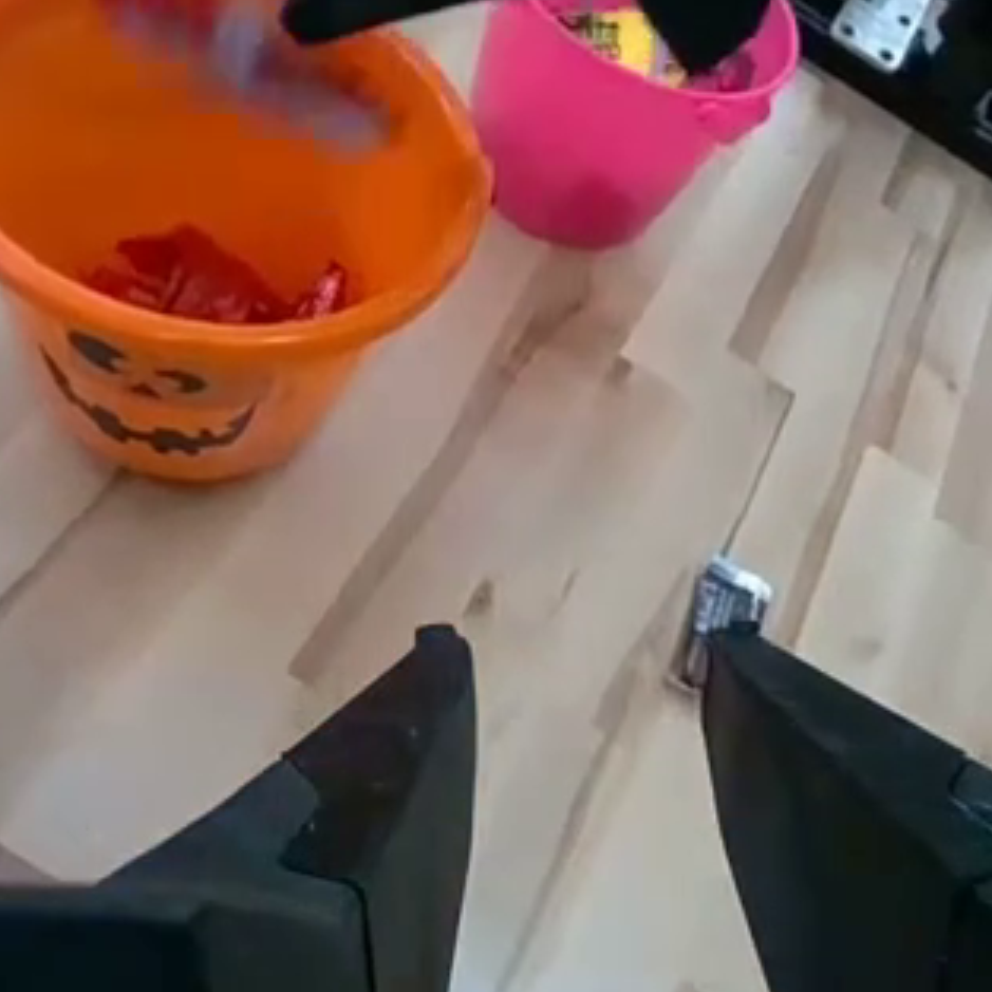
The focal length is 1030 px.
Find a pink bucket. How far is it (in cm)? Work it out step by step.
Position in the image: (600, 137)
Endpoints: (477, 83), (748, 132)
Size in pixels = sqrt((748 - 477)**2 + (132 - 83)**2) = 275 px
Actual size ~ 12.6 cm
Depth = focal length * actual size / size in pixels = 1030 * 12.6 / 275 = 47.2 cm
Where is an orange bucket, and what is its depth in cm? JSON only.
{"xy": [80, 147], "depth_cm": 35.9}
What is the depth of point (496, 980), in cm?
34.1
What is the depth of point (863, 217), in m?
0.61
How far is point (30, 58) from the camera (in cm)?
32.3
